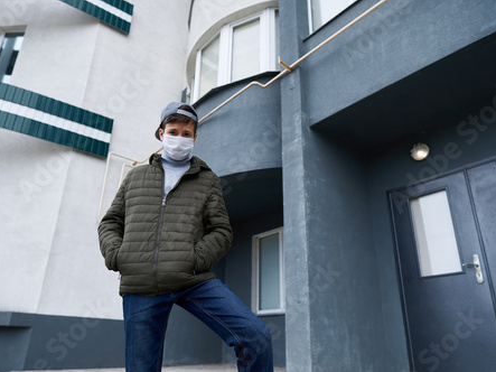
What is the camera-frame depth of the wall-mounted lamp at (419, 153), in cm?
429.3
